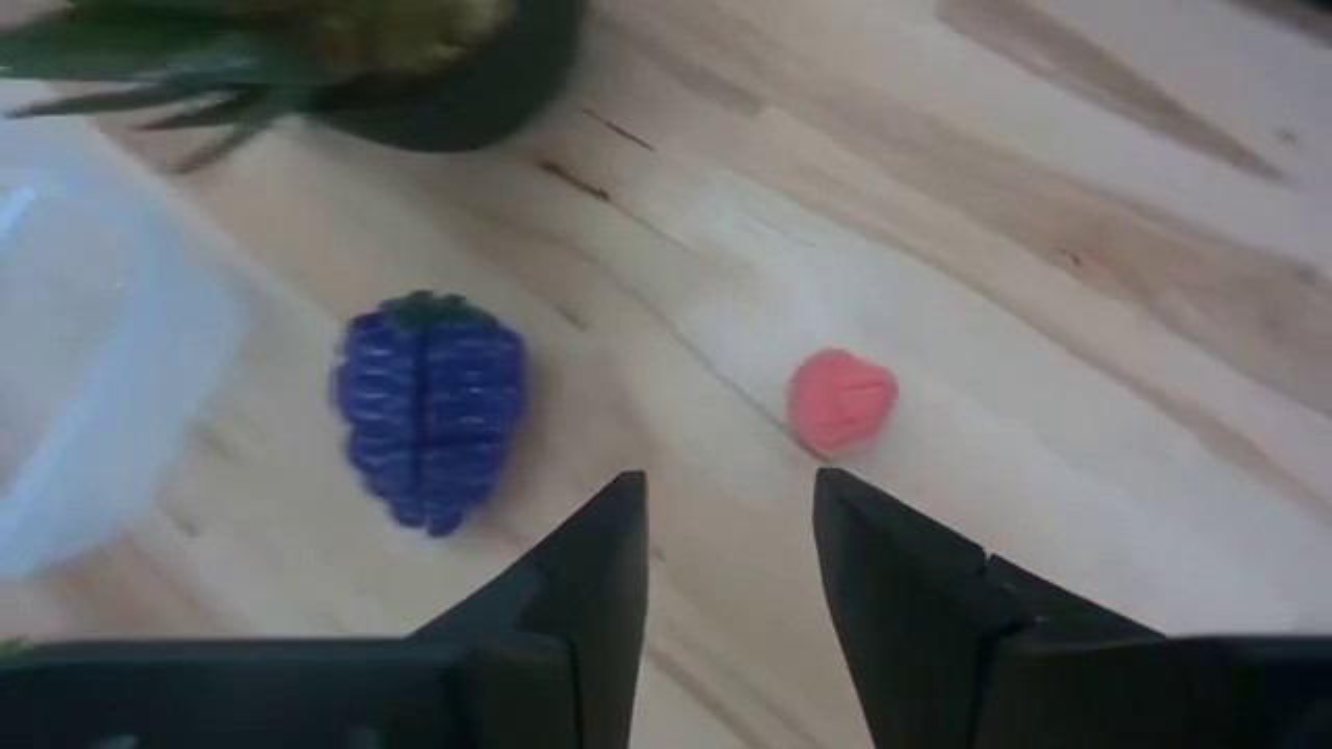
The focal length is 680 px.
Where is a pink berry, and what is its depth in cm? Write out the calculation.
Location: (841, 400)
Edge pixels: (789, 379), (882, 426)
Size in the image = √((882 − 789)² + (426 − 379)²) = 104 px
True size ≈ 2.7 cm
Distance = focal length × true size ÷ size in the image = 680 × 2.7 ÷ 104 = 17.7 cm
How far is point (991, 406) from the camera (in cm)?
17.8
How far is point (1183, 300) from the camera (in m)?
0.17
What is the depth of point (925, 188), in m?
0.19
